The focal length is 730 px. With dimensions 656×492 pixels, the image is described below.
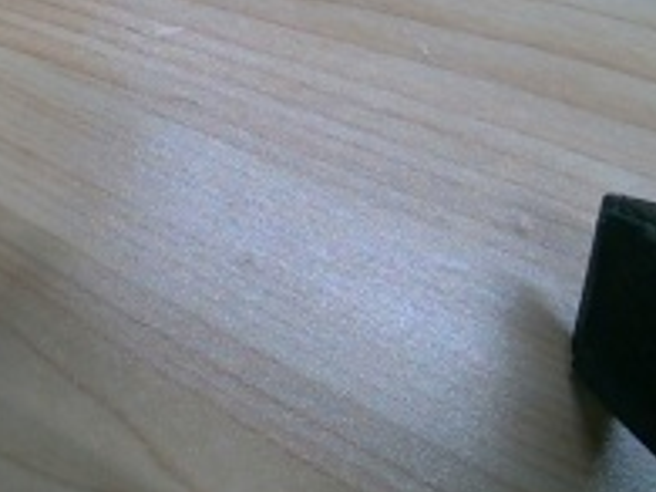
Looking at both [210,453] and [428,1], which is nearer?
[210,453]

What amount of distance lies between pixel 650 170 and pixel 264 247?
0.205ft

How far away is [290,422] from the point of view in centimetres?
9.8

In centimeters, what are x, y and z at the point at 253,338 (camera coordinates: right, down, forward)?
(-1.1, 1.3, 10.2)

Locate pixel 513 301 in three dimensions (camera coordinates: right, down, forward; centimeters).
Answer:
(2.6, 0.8, 11.0)

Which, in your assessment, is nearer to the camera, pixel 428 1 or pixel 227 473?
pixel 227 473

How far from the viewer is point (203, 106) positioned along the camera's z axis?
0.381 feet

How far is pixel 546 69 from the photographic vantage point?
0.421 feet

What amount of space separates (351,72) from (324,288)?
0.039 m

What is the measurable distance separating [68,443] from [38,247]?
29 mm

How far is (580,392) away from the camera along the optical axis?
106 mm

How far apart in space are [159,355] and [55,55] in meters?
0.055

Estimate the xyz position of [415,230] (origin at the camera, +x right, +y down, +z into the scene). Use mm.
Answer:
(12, -2, 112)

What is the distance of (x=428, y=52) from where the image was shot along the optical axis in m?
0.126

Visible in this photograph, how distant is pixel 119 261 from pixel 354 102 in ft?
0.151

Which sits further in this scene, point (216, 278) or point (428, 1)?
point (428, 1)

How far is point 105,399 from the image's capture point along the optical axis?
9.6 centimetres

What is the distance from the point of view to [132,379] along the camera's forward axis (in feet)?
0.319

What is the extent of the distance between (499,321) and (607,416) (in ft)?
0.059

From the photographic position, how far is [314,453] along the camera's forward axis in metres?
0.097

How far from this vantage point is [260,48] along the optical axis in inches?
4.80
